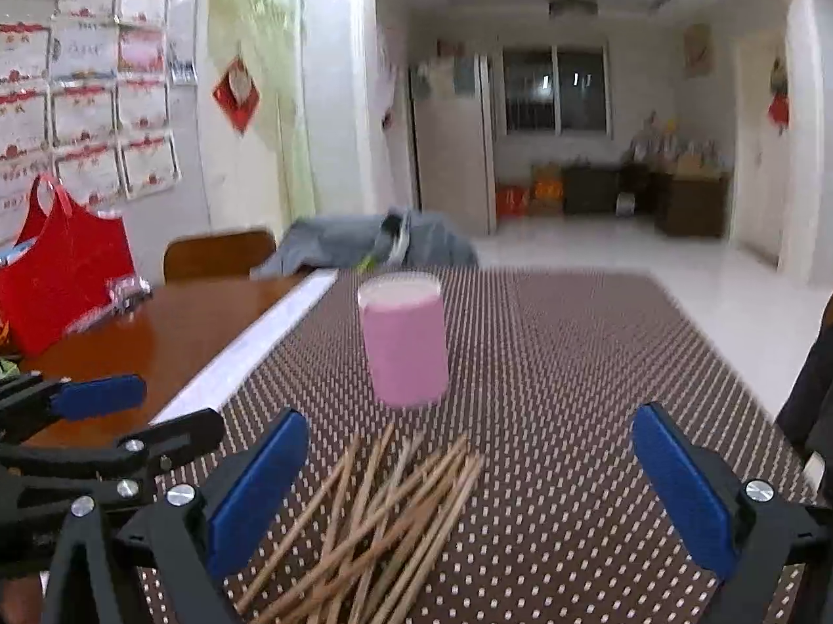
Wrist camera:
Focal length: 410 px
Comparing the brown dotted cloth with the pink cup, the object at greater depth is the pink cup.
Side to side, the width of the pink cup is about 75 mm.
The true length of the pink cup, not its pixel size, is 132 mm.
